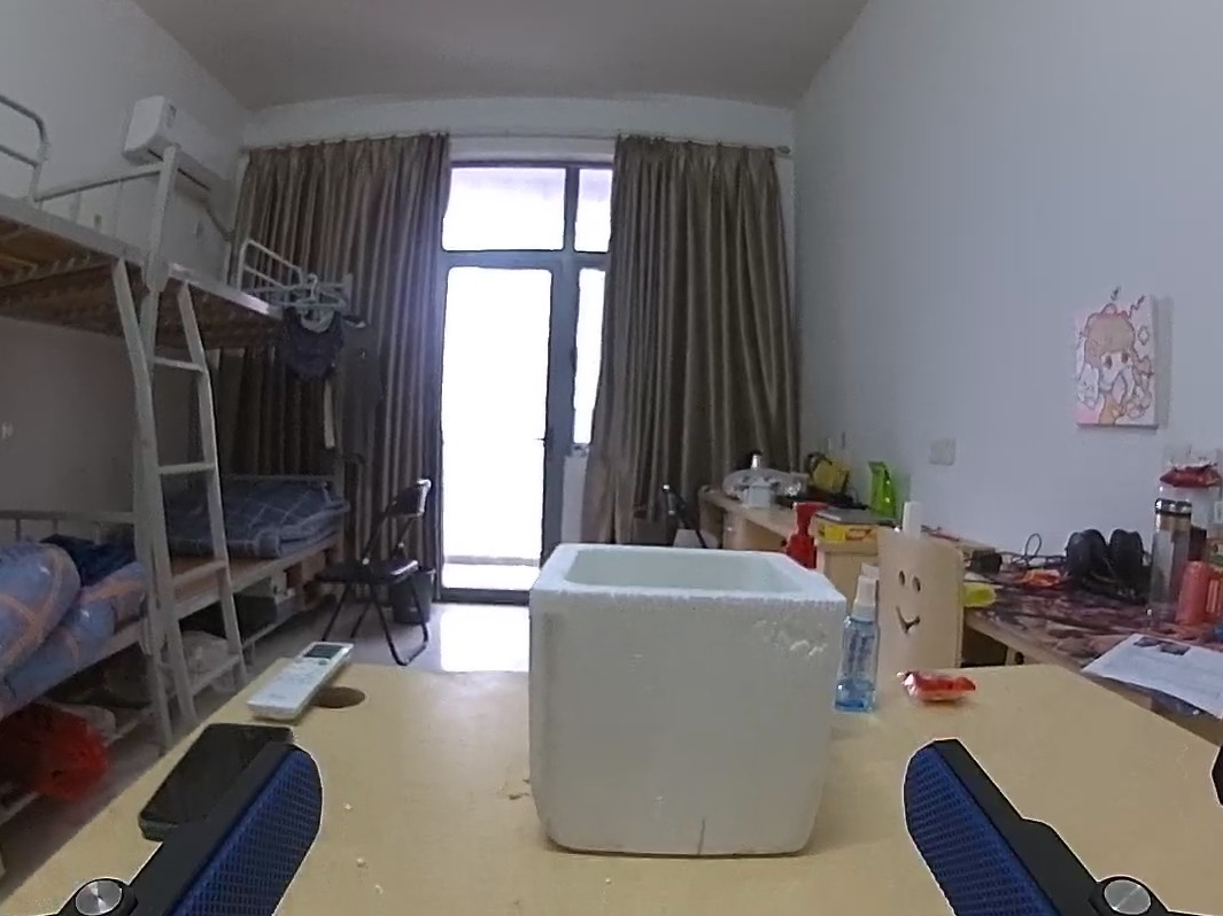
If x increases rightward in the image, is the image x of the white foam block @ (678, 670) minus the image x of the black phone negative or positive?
positive
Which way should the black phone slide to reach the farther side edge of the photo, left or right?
right
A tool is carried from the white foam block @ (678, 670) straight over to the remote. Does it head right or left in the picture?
left
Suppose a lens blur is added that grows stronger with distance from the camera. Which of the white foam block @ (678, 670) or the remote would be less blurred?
the white foam block
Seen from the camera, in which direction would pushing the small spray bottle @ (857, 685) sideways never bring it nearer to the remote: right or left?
right
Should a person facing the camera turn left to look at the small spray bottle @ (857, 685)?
yes
